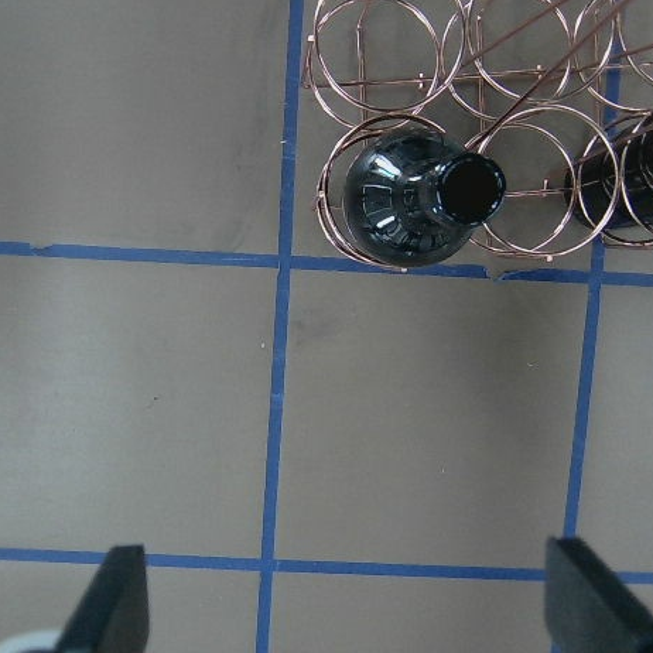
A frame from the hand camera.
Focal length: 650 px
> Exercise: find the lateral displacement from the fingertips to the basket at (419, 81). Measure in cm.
right: 7.9 centimetres
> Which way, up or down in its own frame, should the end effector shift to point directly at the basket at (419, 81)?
up
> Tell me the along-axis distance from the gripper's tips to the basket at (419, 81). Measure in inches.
approx. 13.3 inches
